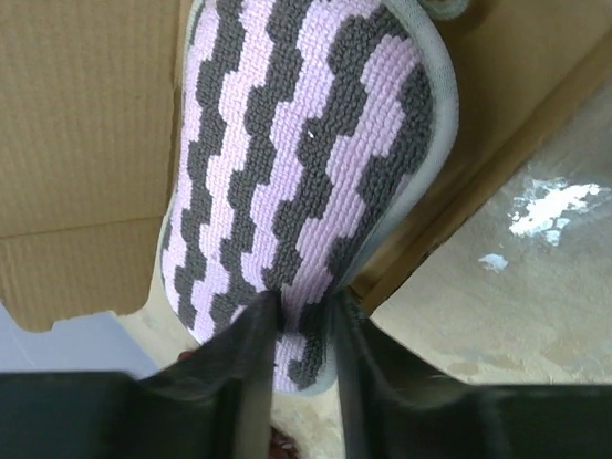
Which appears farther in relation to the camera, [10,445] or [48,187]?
[48,187]

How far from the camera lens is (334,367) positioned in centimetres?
14.7

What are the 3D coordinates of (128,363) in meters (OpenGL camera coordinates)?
(-0.267, -0.202, -0.647)

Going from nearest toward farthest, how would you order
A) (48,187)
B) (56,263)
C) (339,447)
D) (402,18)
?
1. (402,18)
2. (48,187)
3. (56,263)
4. (339,447)

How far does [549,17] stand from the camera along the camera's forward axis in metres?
0.120

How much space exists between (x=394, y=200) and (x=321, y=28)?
4.6 centimetres

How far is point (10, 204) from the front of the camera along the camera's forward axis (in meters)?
0.172

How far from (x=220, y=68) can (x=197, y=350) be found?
0.267 ft

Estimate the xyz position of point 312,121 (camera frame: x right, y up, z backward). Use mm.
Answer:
(2, 28, -115)

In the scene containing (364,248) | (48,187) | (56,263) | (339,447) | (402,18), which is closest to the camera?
(402,18)

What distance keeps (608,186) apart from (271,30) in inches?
4.33

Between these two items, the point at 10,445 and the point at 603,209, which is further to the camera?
the point at 603,209

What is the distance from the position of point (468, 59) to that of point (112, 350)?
658 millimetres

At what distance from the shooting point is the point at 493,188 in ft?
0.501

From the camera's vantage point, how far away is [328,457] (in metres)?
0.399

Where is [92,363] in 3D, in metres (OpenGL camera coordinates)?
(-0.314, -0.197, -0.630)

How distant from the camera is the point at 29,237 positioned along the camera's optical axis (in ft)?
0.618

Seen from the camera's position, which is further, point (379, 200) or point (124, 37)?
point (124, 37)

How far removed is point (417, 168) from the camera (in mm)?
109

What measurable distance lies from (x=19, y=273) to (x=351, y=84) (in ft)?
0.569

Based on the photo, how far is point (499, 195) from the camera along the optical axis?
157 mm

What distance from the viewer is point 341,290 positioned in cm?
13.7

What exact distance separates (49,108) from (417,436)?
0.515 feet
